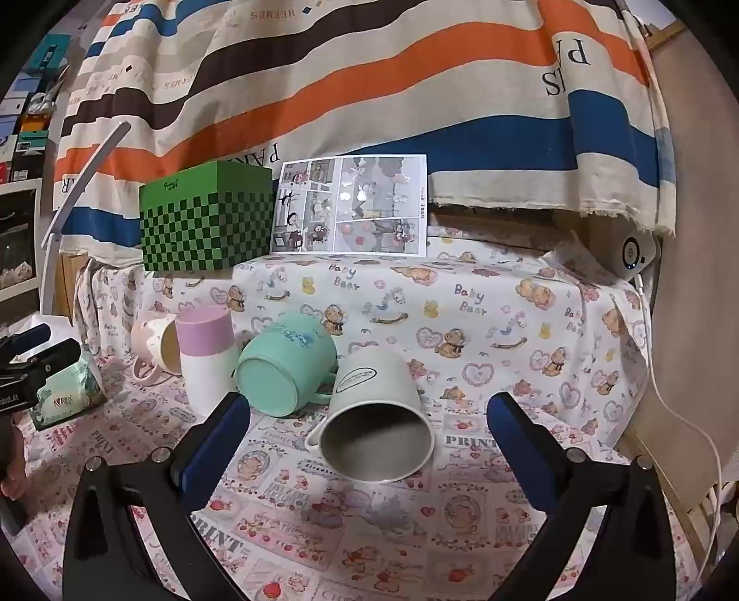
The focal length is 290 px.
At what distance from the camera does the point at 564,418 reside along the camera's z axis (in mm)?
264

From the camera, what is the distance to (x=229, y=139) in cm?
35.7

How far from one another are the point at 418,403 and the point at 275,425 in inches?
6.10

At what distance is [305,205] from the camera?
39.3cm

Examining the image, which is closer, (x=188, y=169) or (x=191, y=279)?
(x=188, y=169)

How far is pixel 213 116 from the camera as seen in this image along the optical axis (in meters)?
0.312

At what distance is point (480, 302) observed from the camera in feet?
0.887

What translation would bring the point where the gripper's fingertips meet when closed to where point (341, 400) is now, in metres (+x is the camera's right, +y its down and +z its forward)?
(-0.022, 0.027, 0.068)

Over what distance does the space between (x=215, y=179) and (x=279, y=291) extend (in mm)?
155

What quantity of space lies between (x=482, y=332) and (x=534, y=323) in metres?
0.059

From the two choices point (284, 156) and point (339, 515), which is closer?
point (339, 515)

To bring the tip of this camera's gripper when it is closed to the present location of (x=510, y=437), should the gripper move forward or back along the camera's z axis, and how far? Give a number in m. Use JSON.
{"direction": "back", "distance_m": 0.044}

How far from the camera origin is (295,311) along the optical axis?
32.1 cm

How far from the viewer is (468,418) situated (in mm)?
281

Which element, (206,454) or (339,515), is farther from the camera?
(339,515)

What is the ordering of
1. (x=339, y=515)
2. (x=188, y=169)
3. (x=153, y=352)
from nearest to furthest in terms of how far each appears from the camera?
1. (x=339, y=515)
2. (x=188, y=169)
3. (x=153, y=352)

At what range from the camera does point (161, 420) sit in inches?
9.29

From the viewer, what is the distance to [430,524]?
15.8 centimetres

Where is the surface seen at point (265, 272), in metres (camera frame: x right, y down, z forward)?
(-0.121, -0.045, 0.313)

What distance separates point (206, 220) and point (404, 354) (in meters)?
0.281

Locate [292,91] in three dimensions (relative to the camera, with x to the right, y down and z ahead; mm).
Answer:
(-128, -364, 353)

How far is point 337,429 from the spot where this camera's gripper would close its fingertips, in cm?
11.8

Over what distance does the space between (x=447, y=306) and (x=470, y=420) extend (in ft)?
0.411

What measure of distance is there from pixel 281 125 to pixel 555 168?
41.1 cm

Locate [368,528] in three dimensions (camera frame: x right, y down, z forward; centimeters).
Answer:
(-0.1, 15.0, 15.5)

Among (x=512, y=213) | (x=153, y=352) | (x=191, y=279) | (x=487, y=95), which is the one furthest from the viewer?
(x=512, y=213)

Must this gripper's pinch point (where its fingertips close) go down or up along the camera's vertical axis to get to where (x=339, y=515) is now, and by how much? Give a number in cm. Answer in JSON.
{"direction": "down", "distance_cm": 11.0}
